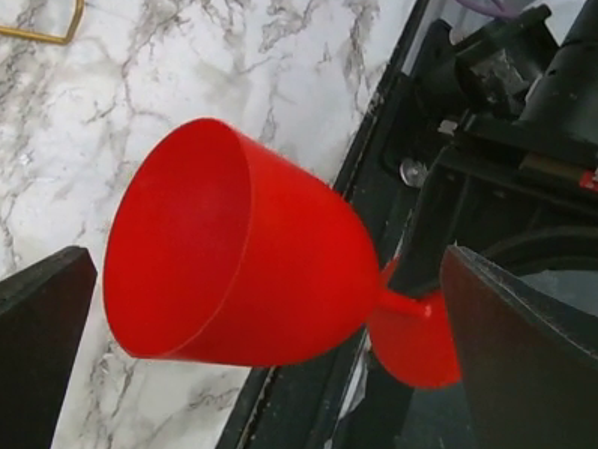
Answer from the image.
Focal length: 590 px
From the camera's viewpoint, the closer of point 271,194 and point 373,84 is point 271,194.
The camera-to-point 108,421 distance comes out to 39.2 centimeters.
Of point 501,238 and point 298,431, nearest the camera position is point 501,238.
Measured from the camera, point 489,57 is 47.1 centimeters away.
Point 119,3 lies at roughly 45.0 centimeters from the camera.
